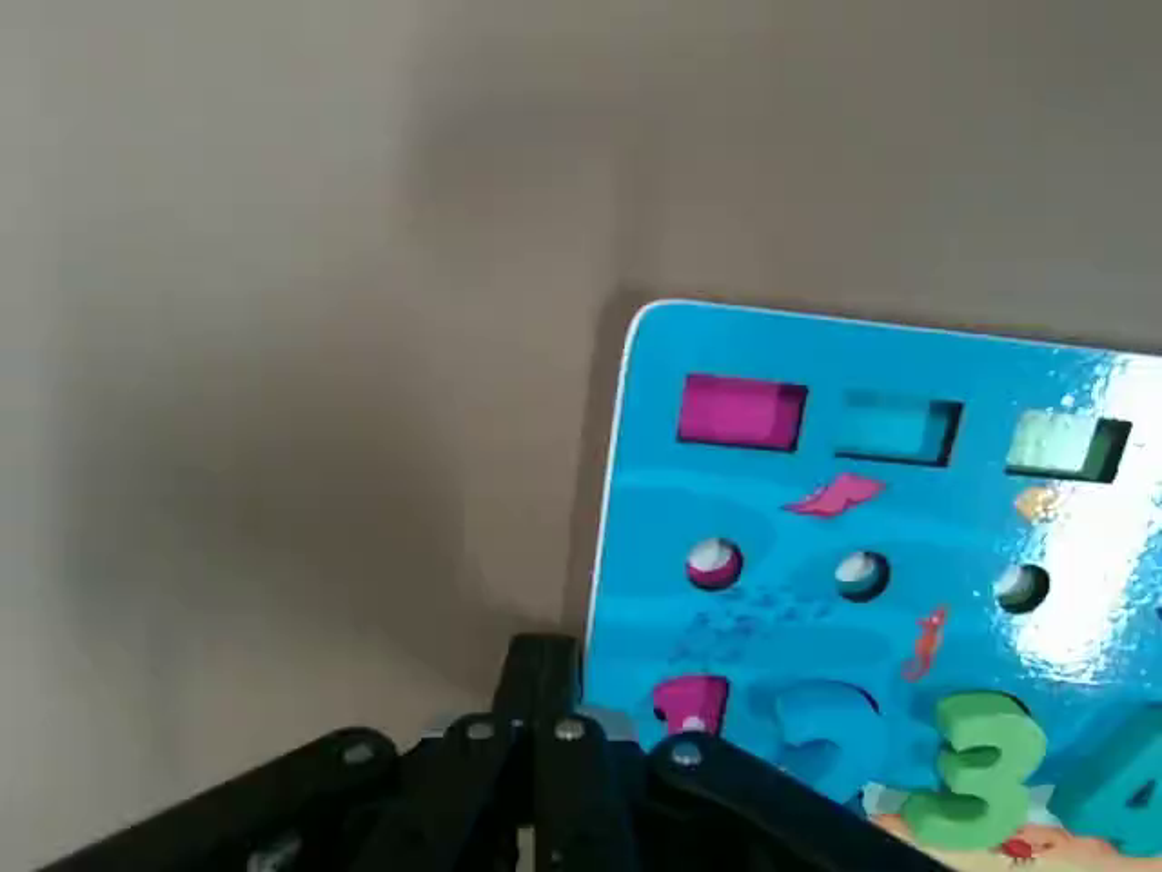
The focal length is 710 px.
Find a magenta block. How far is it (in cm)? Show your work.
Pixel: (748, 413)
Opposite edges: (682, 406), (801, 418)
Apparent span = sqrt((801 - 682)**2 + (418 - 406)**2) = 120 px
Physical span ~ 2.4 cm
Depth = focal length * physical span / apparent span = 710 * 2.4 / 120 = 14.2 cm
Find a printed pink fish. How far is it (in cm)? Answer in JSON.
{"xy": [848, 489], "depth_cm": 14.2}
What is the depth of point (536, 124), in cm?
12.8
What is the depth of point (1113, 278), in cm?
14.2
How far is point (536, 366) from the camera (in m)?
0.140
